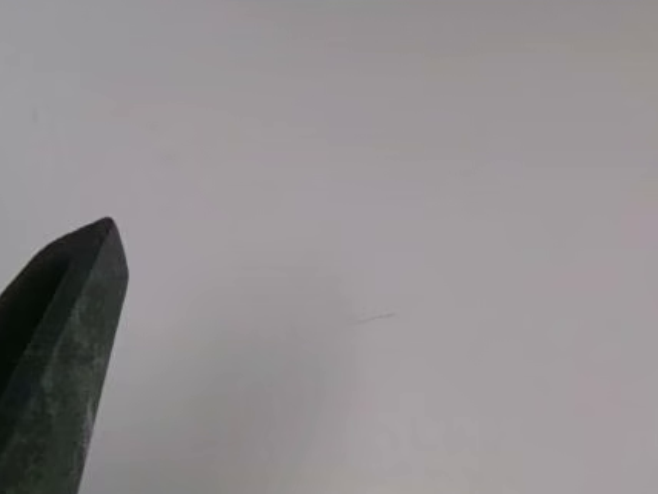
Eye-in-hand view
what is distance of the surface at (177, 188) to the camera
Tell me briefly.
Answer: 13.0 in.
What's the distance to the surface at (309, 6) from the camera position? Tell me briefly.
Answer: Roughly 14.0 in from the viewpoint.
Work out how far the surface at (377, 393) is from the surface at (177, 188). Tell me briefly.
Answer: Just about 3.7 in.
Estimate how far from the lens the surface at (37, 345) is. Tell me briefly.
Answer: Its depth is about 4.0 in.
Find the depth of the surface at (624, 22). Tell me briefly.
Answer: 13.6 in or so.
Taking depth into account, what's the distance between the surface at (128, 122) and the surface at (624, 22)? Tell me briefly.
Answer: Straight line: 6.9 in.
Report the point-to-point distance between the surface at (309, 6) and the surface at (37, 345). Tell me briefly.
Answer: ~10.8 in
